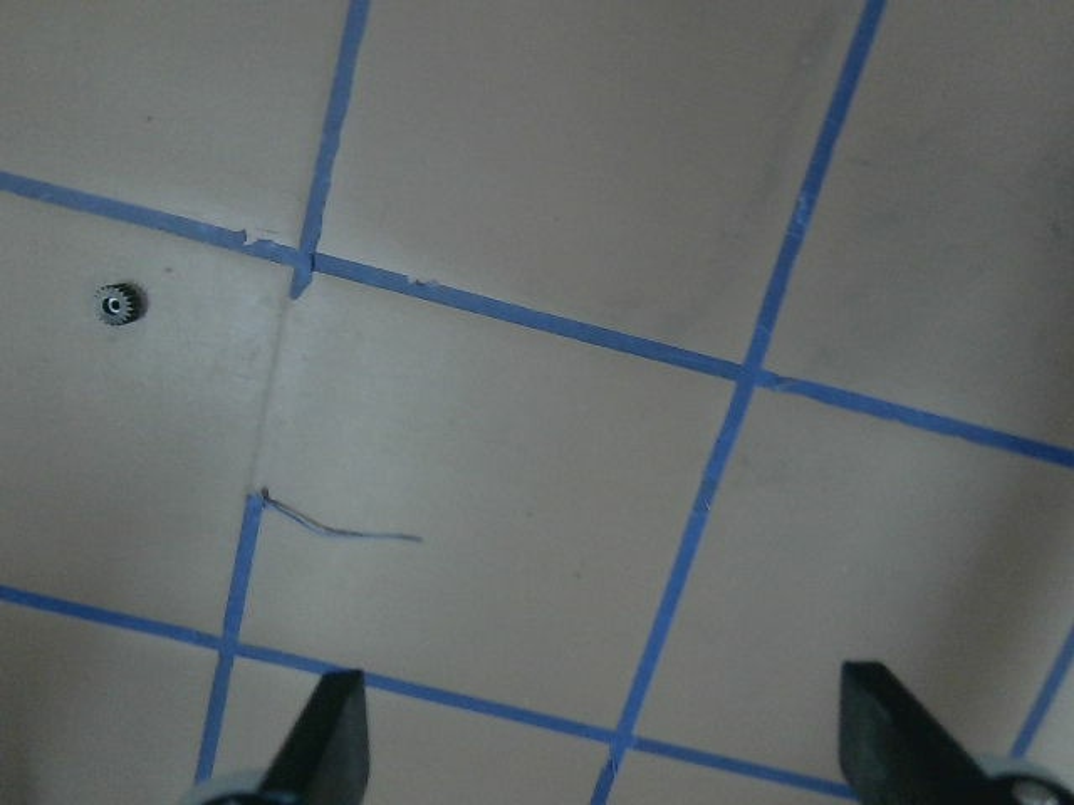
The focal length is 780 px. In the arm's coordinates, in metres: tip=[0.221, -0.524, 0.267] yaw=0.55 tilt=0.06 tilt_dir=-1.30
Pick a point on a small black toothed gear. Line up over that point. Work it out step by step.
Small black toothed gear: at (121, 302)
Spot straight below the gripper: (571, 420)
Error right in the image ~ -0.238 m
Error up in the image ~ 0.072 m
Image right, in the arm's axes = (cos(yaw), sin(yaw)) = (cos(0.55), sin(0.55)) = (0.853, 0.523)
Image up, in the arm's axes = (-sin(yaw), cos(yaw)) = (-0.523, 0.853)
Move = error right * image right + error up * image up = -0.238 * (0.853, 0.523) + 0.072 * (-0.523, 0.853) = (-0.241, -0.063) m
Goal = tip + move = (0.221, -0.524) + (-0.241, -0.063) = (-0.020, -0.587) m
Length of the move = sqrt((-0.241)**2 + (-0.063)**2) = 0.249 m
Already lined up (within 0.02 m)? 0.249 >= 0.02, so no
